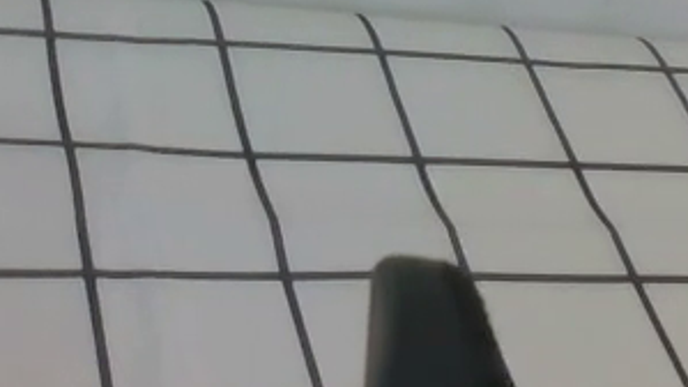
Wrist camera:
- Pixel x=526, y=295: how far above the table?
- 0 mm
